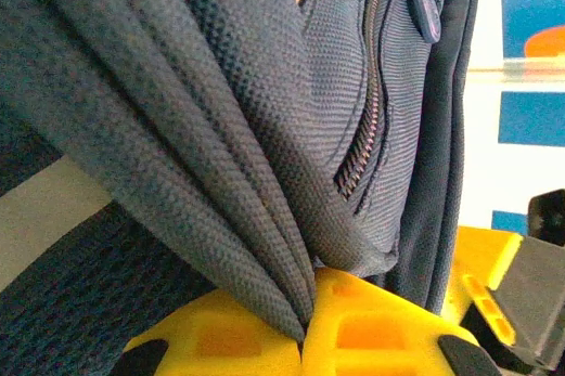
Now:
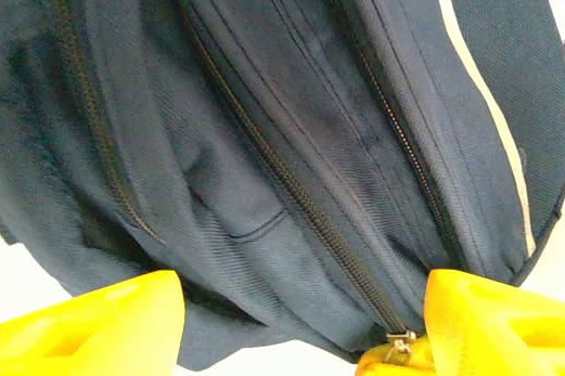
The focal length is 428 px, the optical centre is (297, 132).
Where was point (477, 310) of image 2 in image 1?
on the gripper
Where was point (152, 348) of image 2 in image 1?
on the gripper
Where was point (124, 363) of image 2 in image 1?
on the gripper
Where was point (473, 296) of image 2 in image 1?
on the gripper
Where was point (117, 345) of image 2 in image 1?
on the gripper
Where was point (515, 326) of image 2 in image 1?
on the gripper
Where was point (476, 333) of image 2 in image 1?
on the gripper
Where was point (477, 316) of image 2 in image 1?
on the gripper
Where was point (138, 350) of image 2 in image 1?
on the gripper
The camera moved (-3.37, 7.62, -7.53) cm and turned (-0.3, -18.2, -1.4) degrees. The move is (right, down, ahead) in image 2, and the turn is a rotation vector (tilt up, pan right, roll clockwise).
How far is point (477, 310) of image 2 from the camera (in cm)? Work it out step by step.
Match in image 1: it moves with the camera, so can't triangulate
Depth ≈ 7.1 cm
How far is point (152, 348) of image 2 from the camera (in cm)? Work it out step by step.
Match in image 1: it moves with the camera, so can't triangulate
Depth ≈ 7.7 cm
